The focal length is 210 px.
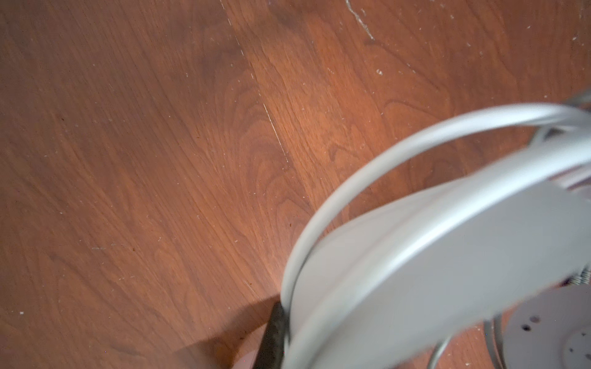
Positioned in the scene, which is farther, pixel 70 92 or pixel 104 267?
pixel 104 267

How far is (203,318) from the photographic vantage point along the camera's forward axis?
0.721 feet

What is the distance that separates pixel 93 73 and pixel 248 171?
0.501 feet

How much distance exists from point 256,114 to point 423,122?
153 mm

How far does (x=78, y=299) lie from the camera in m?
0.21

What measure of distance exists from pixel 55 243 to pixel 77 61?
6.32 inches

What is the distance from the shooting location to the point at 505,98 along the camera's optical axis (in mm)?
189

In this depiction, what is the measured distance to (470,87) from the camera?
18.7 cm

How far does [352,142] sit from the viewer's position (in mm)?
193

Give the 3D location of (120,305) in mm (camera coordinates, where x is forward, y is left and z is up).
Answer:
(215, 176, -111)

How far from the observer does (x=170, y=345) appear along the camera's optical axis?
0.737 ft

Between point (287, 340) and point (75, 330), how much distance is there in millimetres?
282

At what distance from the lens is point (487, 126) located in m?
0.07

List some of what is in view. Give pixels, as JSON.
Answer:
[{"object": "headband", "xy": [431, 255]}]

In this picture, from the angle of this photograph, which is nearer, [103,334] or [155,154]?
[155,154]

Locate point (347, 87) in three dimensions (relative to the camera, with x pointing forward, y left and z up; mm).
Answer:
(185, -50, 86)

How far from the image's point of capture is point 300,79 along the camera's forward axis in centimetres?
18.3

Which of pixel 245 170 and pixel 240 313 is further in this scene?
pixel 240 313
